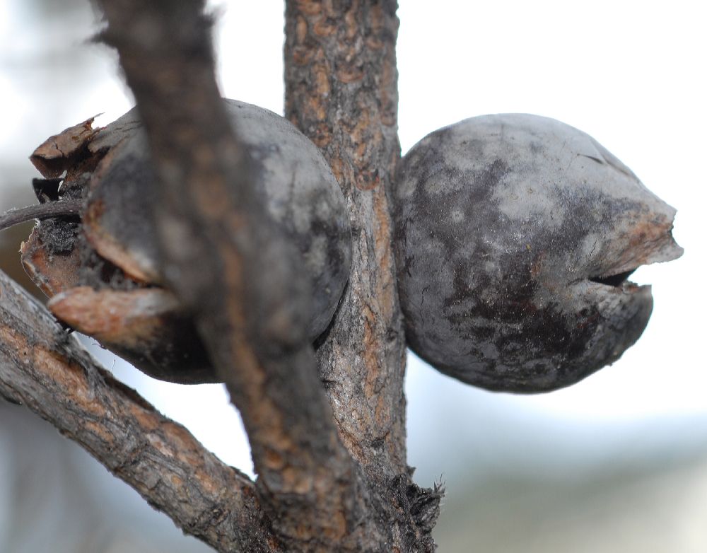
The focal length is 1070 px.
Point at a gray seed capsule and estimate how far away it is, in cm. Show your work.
Pixel: (522, 252)
Endpoints: (442, 129), (597, 368)
Span in pixels = √((597 − 442)² + (368 − 129)²) = 285 px
Actual span ≈ 1.3 cm
Distance from the camera = focal length × actual span / span in pixels = 1070 × 1.3 / 285 = 4.9 cm
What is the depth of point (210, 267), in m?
0.03
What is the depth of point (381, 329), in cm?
4.9
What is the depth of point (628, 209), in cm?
4.9
